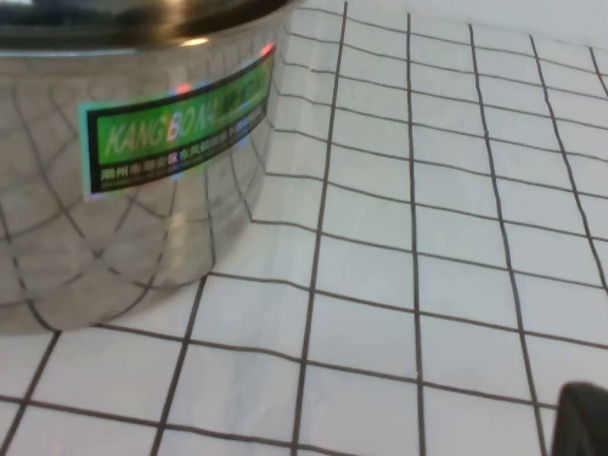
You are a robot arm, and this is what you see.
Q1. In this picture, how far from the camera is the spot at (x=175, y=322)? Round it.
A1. Looks like 30 cm.

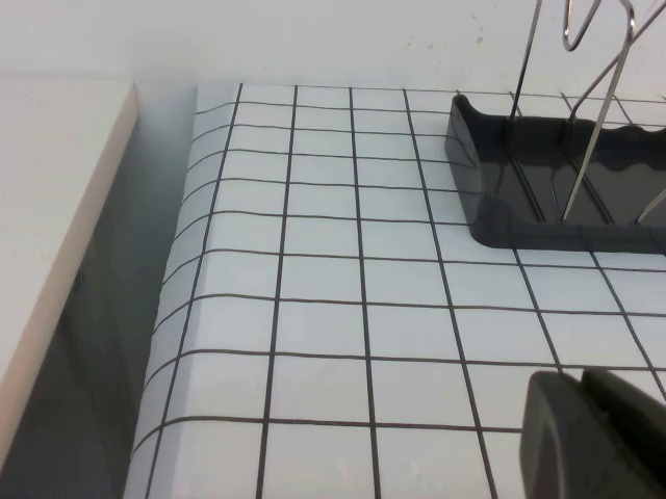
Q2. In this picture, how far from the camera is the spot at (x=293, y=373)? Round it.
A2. Looks like 32 cm.

